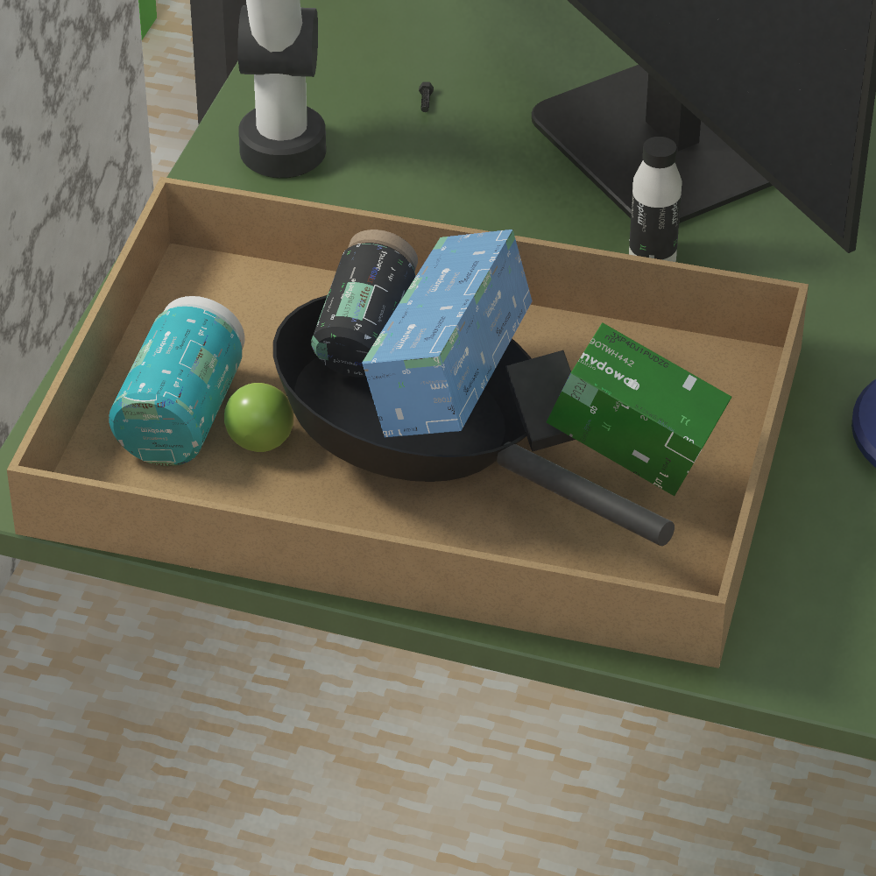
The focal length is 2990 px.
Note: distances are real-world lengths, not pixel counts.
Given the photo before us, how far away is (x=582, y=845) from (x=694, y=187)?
86.7 cm

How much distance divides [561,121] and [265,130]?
0.29 m

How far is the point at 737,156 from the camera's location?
2.87 m

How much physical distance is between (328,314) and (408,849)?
973 millimetres

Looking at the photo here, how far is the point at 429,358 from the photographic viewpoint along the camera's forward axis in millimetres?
2412

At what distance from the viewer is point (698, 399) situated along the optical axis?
244.8cm

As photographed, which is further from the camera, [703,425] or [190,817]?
[190,817]

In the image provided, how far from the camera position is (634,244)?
274.5 cm

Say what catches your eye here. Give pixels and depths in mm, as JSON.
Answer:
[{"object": "jar", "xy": [178, 382], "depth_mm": 2522}, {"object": "box", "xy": [448, 334], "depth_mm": 2439}]

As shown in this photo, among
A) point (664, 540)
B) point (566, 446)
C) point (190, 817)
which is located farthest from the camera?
point (190, 817)

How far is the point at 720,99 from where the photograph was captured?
2.75 metres

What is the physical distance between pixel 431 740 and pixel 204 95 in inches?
45.07

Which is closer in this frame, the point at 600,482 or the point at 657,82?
the point at 600,482

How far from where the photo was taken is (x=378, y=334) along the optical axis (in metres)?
2.54

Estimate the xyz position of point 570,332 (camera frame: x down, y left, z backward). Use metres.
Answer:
(-0.095, -0.120, -2.691)

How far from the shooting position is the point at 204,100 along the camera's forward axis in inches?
164.70

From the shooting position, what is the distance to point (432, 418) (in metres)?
2.44

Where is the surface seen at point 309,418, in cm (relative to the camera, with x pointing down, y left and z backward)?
(-1.6, 10.7, -248.8)
